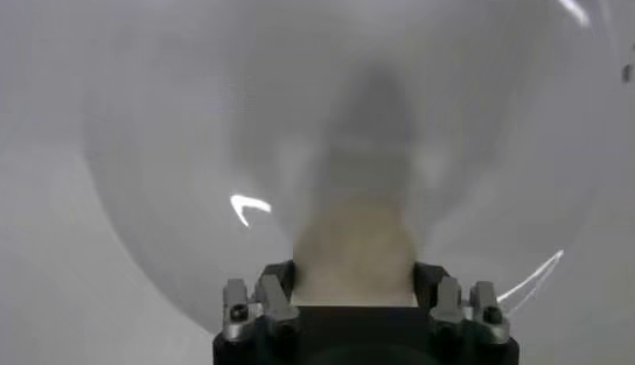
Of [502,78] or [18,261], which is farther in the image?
[18,261]

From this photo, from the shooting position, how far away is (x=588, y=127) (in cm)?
23.6

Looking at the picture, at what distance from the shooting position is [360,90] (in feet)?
0.784

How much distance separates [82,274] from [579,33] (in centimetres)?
35.7

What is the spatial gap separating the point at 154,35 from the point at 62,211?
130 millimetres

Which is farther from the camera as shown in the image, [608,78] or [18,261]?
[18,261]

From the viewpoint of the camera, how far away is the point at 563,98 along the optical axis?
0.234 meters

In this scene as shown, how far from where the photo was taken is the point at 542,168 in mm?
243

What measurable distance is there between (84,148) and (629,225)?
14.41 inches

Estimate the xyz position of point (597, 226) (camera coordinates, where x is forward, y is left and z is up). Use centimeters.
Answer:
(25.0, -19.1, -3.0)

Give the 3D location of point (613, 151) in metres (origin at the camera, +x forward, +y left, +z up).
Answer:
(0.242, -0.195, 0.021)

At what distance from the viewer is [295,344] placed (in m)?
0.143

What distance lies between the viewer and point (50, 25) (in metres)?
0.238

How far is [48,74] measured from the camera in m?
0.242

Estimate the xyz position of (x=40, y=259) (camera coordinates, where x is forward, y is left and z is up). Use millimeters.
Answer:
(261, 184, -51)

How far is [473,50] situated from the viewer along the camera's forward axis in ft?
0.761

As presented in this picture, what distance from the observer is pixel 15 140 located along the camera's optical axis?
0.249m

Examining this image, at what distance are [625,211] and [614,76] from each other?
0.091 metres

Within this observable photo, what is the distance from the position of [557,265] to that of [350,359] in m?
0.198

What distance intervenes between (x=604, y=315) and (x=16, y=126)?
414 millimetres
